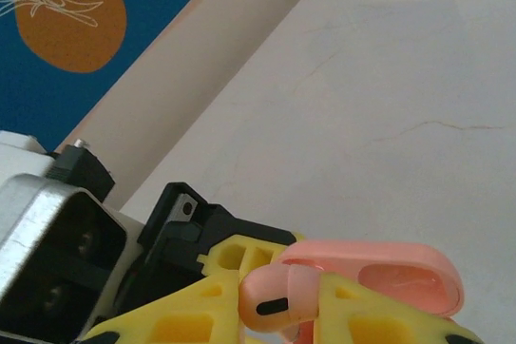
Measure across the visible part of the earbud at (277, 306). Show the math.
True size: about 1.5 cm
Edge pixels: (276, 331), (281, 263)
Size in pixels = sqrt((281 - 276)^2 + (331 - 263)^2) = 68 px
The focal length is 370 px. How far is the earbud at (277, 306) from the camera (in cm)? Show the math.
Distance = focal length * true size / size in pixels = 370 * 1.5 / 68 = 8.2 cm
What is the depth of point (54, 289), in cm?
10.8
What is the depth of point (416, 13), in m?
0.481
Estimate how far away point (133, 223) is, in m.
0.166
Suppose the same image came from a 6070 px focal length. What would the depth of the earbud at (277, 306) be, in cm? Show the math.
Distance = focal length * true size / size in pixels = 6070 * 1.5 / 68 = 133.9 cm
